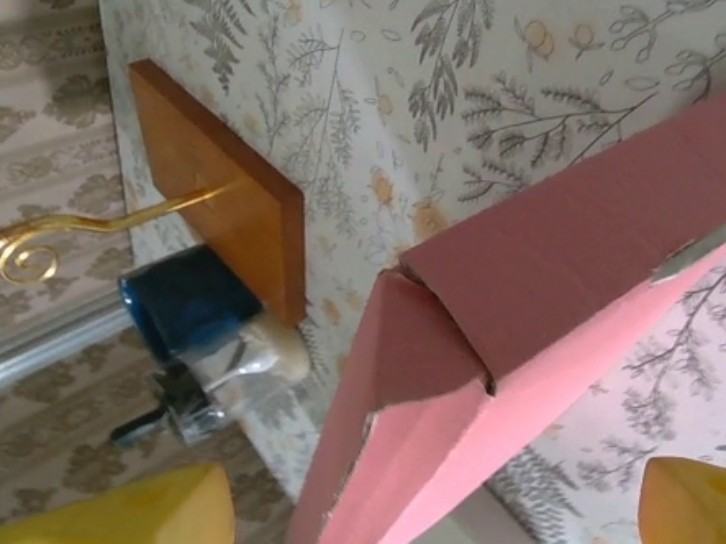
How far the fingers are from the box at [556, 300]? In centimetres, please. 4.0
